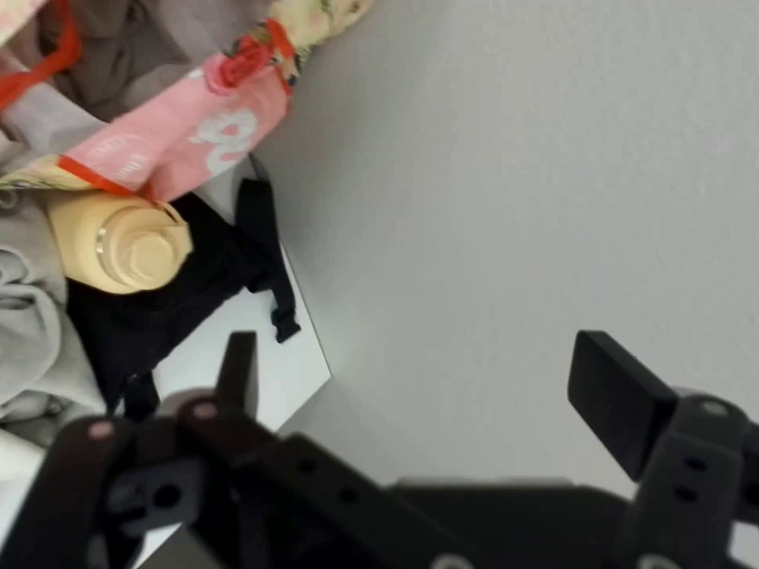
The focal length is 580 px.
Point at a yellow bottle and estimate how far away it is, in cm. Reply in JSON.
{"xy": [118, 246], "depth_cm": 46.8}
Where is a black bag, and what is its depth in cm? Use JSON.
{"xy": [150, 317], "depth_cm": 64.5}
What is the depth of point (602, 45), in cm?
44.2
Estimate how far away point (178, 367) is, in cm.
80.3
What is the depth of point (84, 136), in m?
0.495
